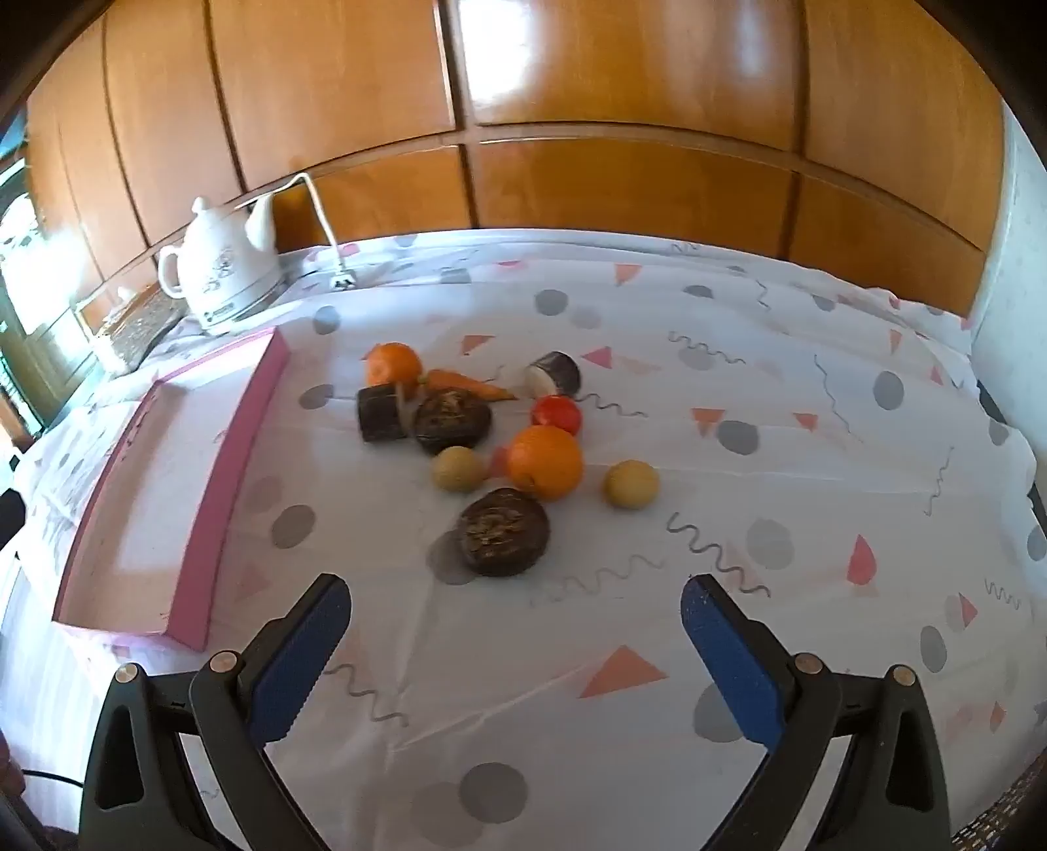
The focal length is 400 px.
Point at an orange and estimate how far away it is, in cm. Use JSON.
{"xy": [543, 456], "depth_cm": 19.6}
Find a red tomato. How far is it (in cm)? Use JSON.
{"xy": [557, 412], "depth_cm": 23.2}
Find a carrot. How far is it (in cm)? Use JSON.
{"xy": [438, 380], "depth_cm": 25.7}
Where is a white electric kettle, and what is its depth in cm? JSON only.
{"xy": [223, 267], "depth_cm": 37.6}
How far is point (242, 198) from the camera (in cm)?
43.9
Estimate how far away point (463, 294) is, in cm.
35.5
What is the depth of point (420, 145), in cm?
37.6
